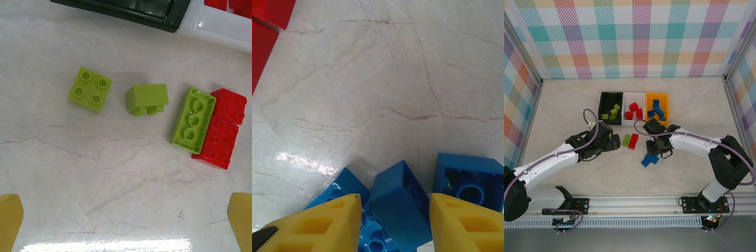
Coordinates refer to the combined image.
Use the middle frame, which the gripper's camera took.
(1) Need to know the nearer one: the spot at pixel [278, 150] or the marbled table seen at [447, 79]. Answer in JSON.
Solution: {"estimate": "marbled table seen at [447, 79]"}
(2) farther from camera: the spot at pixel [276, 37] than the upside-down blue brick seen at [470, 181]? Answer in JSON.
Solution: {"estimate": true}
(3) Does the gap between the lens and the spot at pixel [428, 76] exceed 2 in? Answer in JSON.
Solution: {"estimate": true}
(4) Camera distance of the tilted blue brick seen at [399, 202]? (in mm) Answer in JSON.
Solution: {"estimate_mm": 92}
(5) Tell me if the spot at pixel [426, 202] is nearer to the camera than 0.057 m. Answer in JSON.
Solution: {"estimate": false}
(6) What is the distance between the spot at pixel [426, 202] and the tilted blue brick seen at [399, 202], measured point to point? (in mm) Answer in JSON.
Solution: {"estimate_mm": 21}
